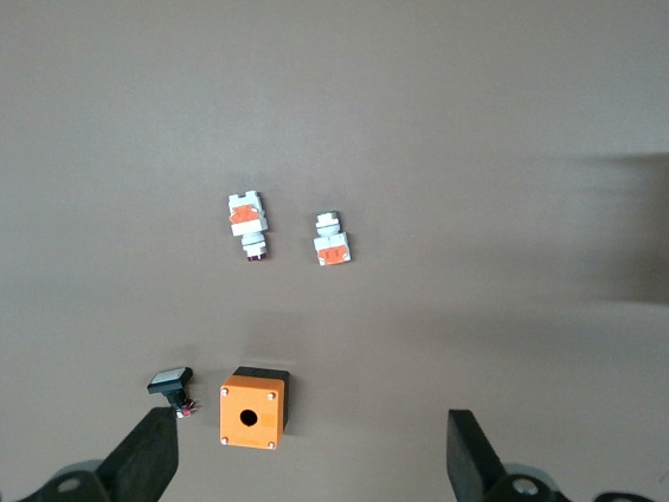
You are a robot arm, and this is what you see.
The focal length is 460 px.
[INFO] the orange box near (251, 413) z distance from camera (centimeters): 56.4
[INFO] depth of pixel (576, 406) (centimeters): 56.5
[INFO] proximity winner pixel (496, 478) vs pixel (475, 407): pixel (496, 478)
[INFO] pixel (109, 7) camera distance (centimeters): 57.1
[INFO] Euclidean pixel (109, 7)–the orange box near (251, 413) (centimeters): 53.1
